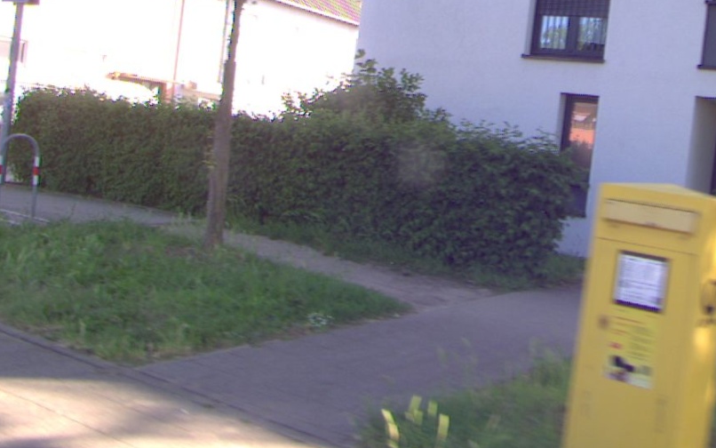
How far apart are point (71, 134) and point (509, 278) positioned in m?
8.33

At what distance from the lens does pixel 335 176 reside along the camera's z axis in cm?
1110

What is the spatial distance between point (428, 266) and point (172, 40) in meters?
28.1

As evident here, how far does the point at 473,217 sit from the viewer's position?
966 cm

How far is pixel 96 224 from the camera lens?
1022 cm

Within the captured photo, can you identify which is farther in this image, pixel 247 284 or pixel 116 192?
pixel 116 192

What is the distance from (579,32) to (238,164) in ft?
19.0

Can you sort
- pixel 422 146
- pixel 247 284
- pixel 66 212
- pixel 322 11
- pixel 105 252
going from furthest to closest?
1. pixel 322 11
2. pixel 66 212
3. pixel 422 146
4. pixel 105 252
5. pixel 247 284

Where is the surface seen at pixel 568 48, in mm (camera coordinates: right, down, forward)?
(3400, -2754, 13817)

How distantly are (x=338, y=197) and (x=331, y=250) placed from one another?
0.97 m

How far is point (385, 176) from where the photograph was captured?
10.5 meters

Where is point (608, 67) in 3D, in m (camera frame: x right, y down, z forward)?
(3.89, -2.35, 13.12)

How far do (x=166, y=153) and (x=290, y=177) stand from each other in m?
2.45

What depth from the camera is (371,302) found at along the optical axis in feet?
23.9

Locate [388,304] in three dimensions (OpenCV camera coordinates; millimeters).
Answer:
(272, 636, 7346)

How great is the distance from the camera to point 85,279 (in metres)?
7.35

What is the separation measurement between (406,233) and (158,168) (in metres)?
4.82

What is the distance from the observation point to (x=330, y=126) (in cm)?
1123

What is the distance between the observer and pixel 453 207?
10055 mm

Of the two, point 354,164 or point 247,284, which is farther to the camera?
point 354,164

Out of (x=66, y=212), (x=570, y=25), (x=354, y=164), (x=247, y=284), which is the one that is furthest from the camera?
(x=570, y=25)

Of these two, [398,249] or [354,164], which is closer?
[398,249]

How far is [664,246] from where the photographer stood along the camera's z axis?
3.41 metres
